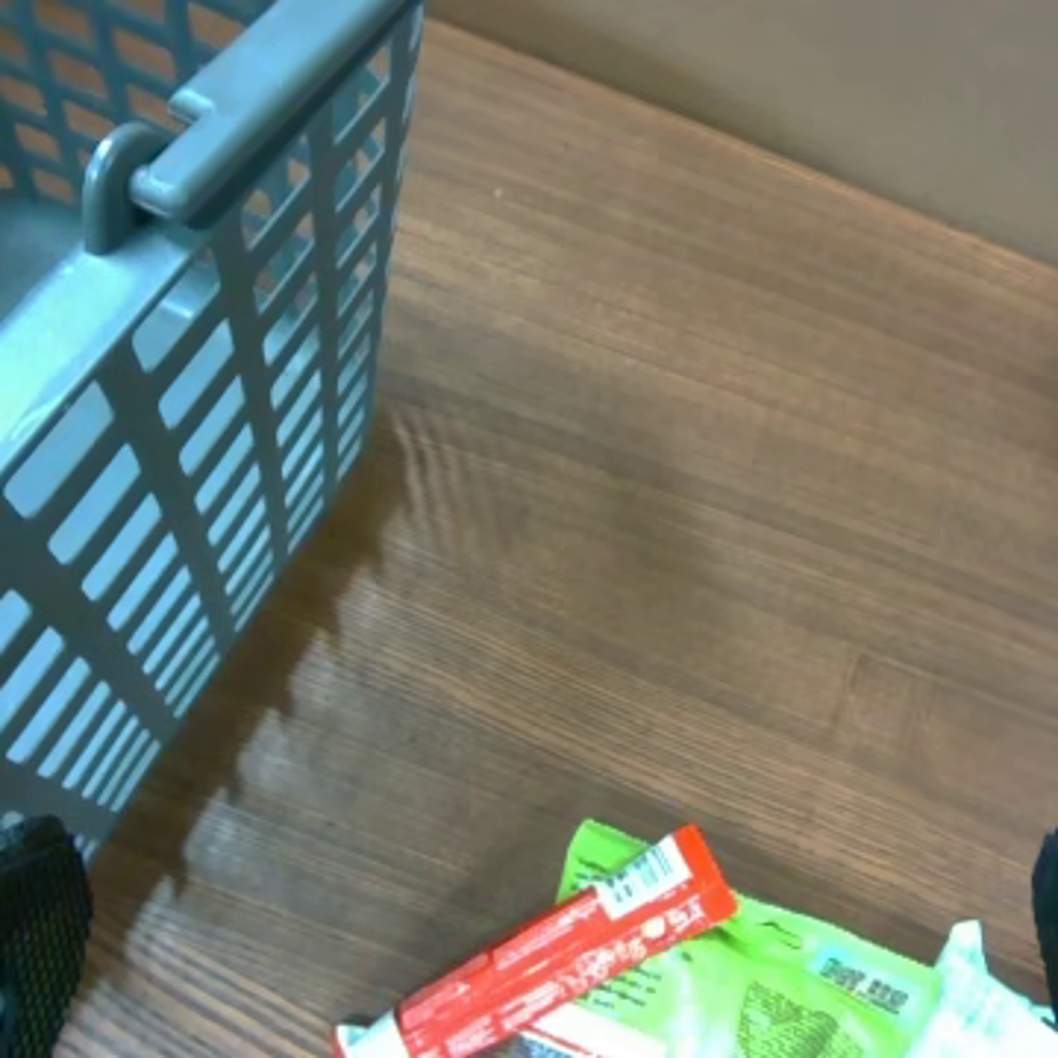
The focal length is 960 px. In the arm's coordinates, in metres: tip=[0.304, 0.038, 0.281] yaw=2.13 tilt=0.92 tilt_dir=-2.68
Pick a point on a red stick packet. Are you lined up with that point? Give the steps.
Red stick packet: pixel (565, 956)
Spot straight below the gripper: (463, 964)
Error right in the image ≈ 0.036 m
Error up in the image ≈ 0.002 m
Image right, in the arm's axes = (cos(yaw), sin(yaw)) = (cos(2.13), sin(2.13)) = (-0.531, 0.848)
Image up, in the arm's axes = (-sin(yaw), cos(yaw)) = (-0.848, -0.531)
Move = error right · image right + error up · image up = 0.036 · (-0.531, 0.848) + 0.002 · (-0.848, -0.531) = (-0.021, 0.029) m
Goal = tip + move = (0.304, 0.038) + (-0.021, 0.029) = (0.283, 0.067) m
Distance to move = √((-0.021)² + 0.029²) = 0.036 m
Lined up (within 0.02 m)? 0.036 ≥ 0.02, so no
